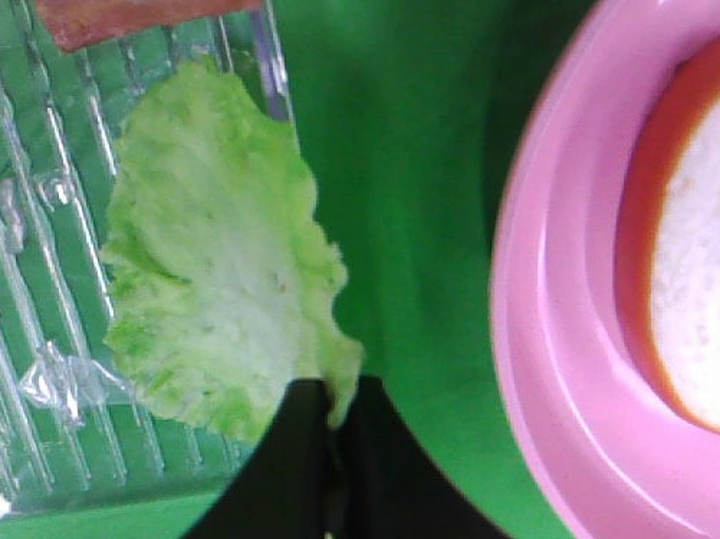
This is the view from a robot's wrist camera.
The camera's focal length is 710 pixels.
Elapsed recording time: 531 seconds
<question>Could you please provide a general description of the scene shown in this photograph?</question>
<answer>A dark gripper reaches in from the bottom edge towards a leafy piece of lettuce lying over a clear, ridged tray. To the right, a round pink dish holds an item with a white face and an orange-brown edge. The surface beneath them is green.</answer>
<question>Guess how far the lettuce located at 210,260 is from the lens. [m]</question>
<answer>0.162 meters</answer>
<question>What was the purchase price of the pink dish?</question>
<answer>The photograph does not allow me to determine the price of the pink dish.</answer>
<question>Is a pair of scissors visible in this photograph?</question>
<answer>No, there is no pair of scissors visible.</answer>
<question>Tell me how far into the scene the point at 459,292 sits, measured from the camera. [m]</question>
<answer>0.186 meters</answer>
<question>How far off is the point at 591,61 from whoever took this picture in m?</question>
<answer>0.141 meters</answer>
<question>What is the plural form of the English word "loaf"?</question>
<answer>The plural is "loaves".</answer>
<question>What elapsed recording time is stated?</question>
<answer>531 seconds.</answer>
